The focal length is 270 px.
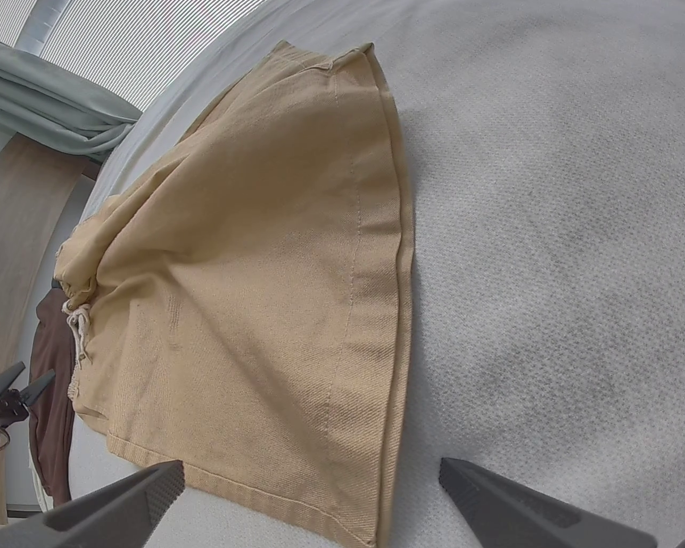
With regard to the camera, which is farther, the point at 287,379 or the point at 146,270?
the point at 146,270

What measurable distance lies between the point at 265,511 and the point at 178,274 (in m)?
0.158

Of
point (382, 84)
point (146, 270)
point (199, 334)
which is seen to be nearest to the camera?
point (382, 84)

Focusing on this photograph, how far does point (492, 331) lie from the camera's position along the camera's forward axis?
8.4 centimetres

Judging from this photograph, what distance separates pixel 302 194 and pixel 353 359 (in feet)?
0.281

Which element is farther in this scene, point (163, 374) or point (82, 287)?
point (82, 287)

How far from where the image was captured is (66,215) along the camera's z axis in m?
0.809

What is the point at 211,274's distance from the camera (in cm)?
15.8

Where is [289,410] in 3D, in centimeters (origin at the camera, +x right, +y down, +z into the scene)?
(-2.1, 5.4, 10.0)

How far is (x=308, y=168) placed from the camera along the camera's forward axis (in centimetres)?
13.5

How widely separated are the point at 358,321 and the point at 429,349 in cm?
2.9

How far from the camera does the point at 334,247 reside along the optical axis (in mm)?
126

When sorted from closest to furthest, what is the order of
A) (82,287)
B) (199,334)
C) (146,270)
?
(199,334) < (146,270) < (82,287)

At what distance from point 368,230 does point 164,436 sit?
17.5cm

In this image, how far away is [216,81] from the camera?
390 mm

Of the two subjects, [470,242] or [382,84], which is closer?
[470,242]

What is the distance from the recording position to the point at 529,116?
4.17 inches

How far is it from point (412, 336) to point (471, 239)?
0.138ft

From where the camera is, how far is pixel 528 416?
0.068m

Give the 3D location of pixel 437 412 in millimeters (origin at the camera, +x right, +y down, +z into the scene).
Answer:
(32, 44, 81)

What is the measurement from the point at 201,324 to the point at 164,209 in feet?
0.268

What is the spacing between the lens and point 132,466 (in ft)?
0.475

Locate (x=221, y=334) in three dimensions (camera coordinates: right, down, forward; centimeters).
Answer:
(-6.3, 3.0, 13.1)
